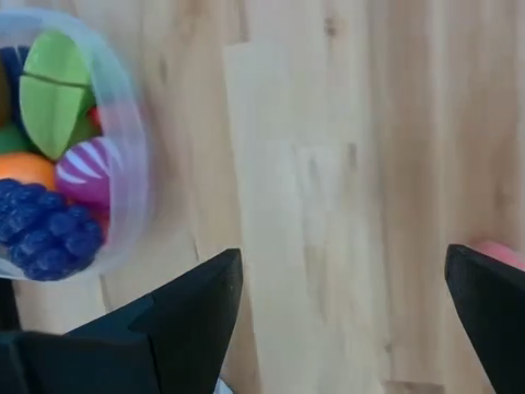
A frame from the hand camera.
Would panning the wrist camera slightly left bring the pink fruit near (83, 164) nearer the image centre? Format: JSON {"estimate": "yes"}
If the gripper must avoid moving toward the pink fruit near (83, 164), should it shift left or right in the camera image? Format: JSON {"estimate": "right"}
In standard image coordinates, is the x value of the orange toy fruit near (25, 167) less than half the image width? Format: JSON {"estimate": "yes"}
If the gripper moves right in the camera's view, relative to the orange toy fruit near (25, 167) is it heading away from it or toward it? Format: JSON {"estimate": "away from it"}
